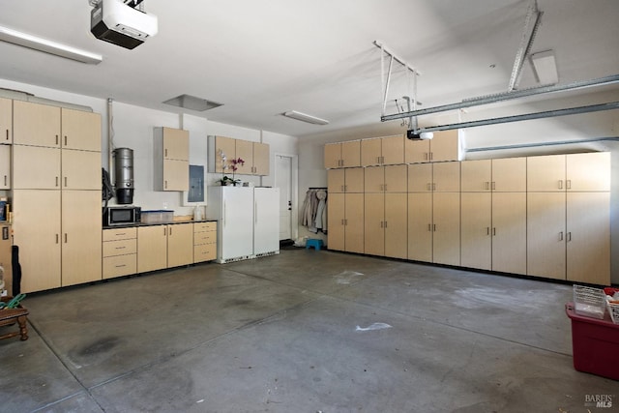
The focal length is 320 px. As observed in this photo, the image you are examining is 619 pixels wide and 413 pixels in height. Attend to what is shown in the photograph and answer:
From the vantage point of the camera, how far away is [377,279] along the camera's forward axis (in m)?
5.20

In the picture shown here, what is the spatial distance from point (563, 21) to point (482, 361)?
312 cm

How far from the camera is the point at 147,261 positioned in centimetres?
532

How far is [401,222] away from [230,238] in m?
3.48

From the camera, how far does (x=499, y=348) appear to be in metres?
2.85

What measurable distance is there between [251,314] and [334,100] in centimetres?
360

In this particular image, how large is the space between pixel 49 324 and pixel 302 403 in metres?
2.97

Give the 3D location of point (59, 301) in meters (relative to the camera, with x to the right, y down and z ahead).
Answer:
(-3.20, 1.21, 4.08)

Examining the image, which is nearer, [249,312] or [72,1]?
[72,1]

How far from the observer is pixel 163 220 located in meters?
5.73

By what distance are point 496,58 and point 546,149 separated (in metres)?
2.54

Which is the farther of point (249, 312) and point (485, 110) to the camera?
point (485, 110)

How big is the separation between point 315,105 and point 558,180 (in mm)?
4053

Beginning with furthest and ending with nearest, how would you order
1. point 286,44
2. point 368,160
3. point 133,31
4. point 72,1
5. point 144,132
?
point 368,160
point 144,132
point 286,44
point 72,1
point 133,31

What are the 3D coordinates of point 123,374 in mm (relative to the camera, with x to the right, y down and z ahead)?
(-1411, 1276, 2416)

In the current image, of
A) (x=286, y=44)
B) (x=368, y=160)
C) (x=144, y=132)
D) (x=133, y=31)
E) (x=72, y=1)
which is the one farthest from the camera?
(x=368, y=160)

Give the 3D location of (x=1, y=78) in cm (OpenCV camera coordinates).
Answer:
(-420, -174, 435)

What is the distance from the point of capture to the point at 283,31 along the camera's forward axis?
3.11 m

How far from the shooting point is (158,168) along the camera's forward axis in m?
5.84

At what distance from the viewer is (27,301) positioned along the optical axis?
13.4 ft

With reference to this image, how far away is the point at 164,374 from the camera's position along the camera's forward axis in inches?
95.3

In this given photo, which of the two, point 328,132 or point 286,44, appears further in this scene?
point 328,132

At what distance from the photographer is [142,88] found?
473cm
